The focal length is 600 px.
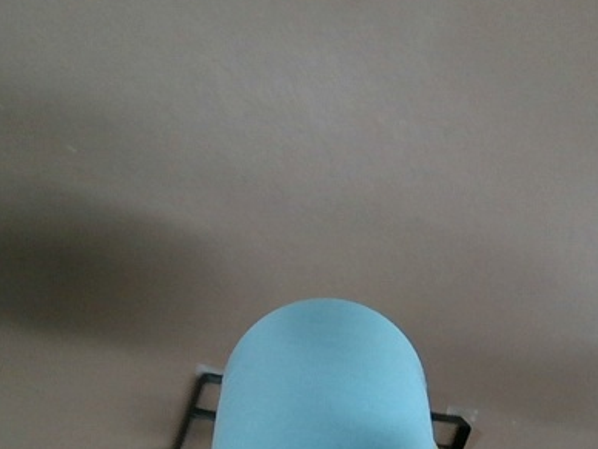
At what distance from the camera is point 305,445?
0.131 meters

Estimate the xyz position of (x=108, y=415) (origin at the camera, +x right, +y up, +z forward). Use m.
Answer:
(-0.124, -0.126, 0.395)

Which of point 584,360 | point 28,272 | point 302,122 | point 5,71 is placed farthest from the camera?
point 584,360

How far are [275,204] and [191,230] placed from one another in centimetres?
5.6

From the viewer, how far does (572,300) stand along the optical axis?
49.5cm

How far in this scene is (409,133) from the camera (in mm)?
414

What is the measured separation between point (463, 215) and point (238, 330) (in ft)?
0.610

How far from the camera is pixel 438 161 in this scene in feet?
1.396

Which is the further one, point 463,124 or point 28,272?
point 463,124

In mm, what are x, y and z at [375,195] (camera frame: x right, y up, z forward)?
(54, 20, 417)

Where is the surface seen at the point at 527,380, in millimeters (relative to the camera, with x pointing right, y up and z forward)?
(202, -137, 501)

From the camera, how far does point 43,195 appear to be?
13.99 inches

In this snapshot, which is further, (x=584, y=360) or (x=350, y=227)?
(x=584, y=360)

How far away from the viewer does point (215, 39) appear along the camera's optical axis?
36.4 centimetres

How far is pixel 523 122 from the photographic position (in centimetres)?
43.9

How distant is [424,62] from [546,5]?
10.4 centimetres

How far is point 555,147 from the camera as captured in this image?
453 mm

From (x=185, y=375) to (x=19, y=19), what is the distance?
0.751 feet

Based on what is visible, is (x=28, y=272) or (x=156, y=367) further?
(x=156, y=367)

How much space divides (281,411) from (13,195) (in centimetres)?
26.4

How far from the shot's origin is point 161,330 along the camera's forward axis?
39.3 centimetres

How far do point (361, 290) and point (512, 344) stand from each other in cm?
15.6

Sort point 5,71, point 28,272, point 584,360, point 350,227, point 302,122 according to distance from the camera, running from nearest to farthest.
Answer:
point 5,71 < point 28,272 < point 302,122 < point 350,227 < point 584,360
